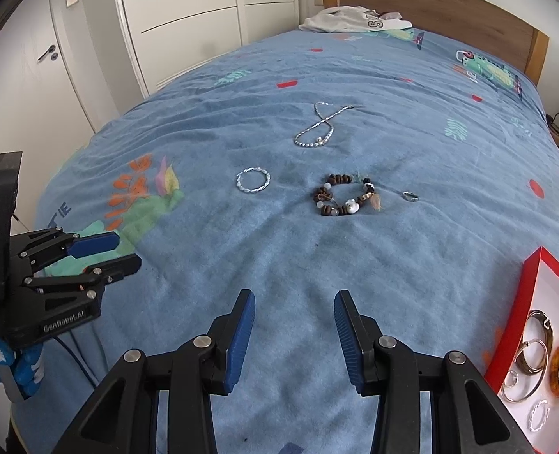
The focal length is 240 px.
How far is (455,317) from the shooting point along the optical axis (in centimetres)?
16.0

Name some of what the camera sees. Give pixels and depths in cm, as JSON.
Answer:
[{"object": "bed", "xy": [425, 241], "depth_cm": 20.8}]

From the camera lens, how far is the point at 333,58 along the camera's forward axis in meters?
0.564

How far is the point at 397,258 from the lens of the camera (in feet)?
0.663

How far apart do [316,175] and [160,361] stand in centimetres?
24.7

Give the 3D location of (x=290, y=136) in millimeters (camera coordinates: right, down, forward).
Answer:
(15, -128, 324)

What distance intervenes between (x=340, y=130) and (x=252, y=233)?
202mm

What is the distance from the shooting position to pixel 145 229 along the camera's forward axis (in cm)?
26.8

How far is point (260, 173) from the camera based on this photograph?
29.0 centimetres

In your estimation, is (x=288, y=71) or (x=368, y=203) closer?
(x=368, y=203)

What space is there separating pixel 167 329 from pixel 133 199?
8.07 inches

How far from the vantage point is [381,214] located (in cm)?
23.2

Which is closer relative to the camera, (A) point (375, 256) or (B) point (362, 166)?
(A) point (375, 256)

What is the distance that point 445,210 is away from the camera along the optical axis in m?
0.227

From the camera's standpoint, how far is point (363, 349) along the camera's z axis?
2.78 inches

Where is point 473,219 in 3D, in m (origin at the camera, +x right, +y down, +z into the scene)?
(0.228, -0.011, 0.217)

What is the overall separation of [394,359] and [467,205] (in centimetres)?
26.5

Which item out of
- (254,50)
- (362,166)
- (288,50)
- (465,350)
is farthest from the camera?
(254,50)
